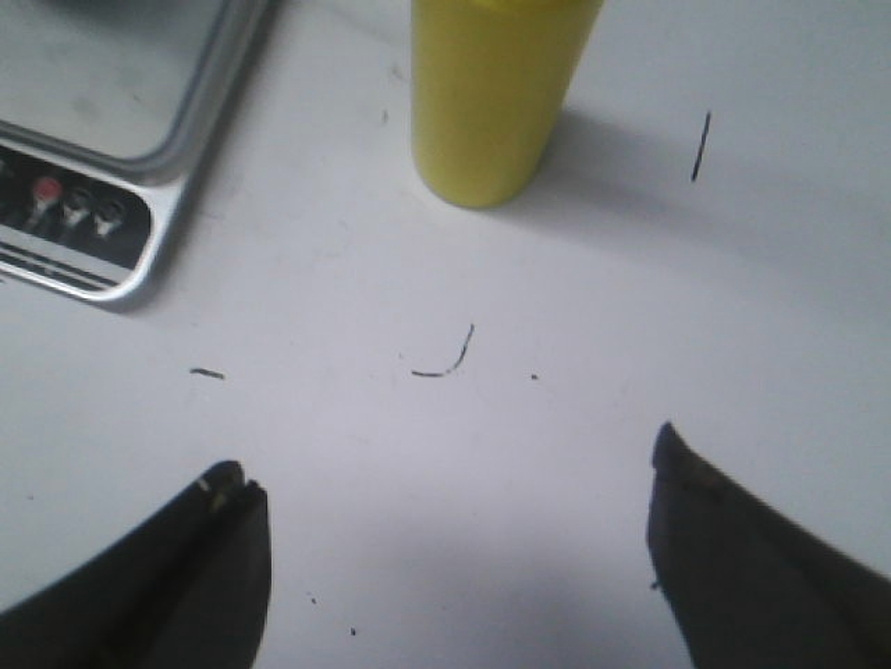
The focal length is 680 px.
gripper translation to the scale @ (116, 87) = 5.7 inches left / 2.3 inches up / 8.4 inches forward
gripper translation to the yellow bottle = 0.5 inches right / 2.8 inches up / 5.1 inches forward
